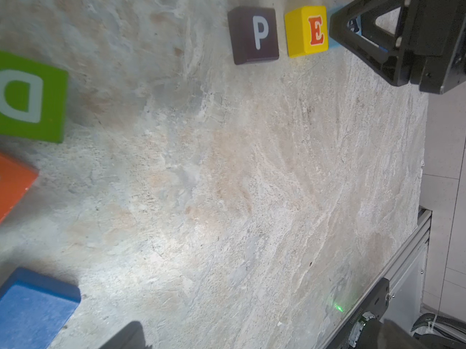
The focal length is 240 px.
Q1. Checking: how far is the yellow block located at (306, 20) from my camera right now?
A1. About 174 millimetres

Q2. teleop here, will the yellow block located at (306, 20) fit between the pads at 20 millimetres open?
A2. Nope

